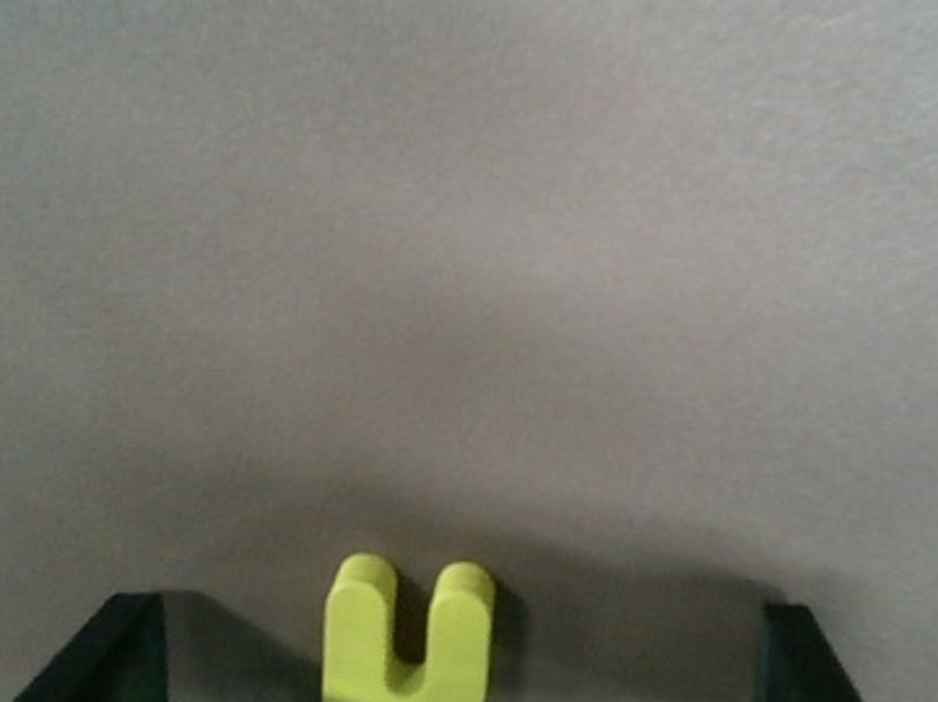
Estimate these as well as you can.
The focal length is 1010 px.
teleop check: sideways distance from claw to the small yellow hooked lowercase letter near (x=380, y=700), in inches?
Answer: 0.4 inches left.
